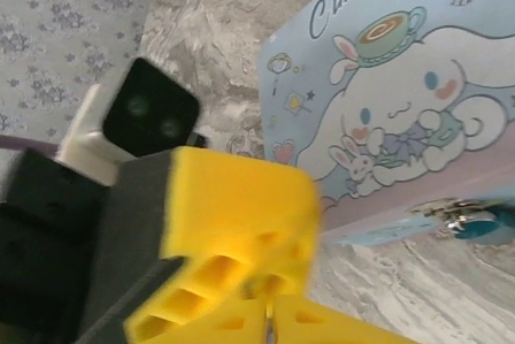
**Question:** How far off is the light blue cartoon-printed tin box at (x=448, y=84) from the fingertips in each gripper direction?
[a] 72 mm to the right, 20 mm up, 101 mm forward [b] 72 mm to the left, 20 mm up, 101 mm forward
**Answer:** a

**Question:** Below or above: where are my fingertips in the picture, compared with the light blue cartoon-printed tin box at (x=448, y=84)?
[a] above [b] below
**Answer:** b

